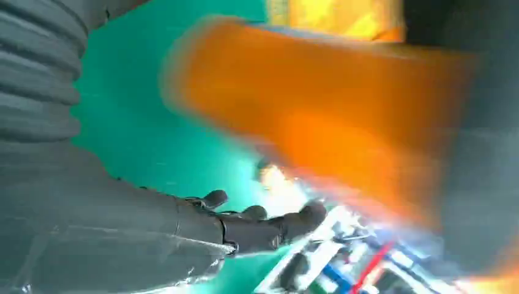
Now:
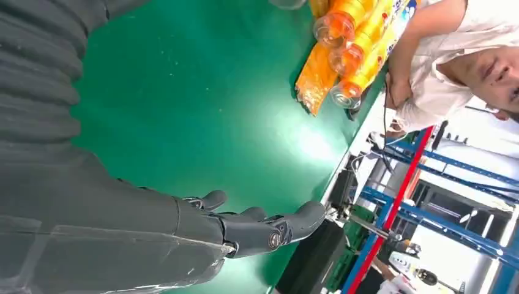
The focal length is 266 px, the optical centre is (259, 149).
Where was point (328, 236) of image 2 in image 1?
out of view
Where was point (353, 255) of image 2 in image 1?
out of view
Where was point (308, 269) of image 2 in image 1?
out of view
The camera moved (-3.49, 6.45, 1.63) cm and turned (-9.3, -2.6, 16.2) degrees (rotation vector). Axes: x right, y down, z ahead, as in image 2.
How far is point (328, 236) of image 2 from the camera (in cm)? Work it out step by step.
Same point in image 1: out of view, so can't triangulate
Depth ≈ 76.5 cm
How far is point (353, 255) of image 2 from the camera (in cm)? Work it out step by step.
Same point in image 1: out of view, so can't triangulate
Depth ≈ 229.0 cm
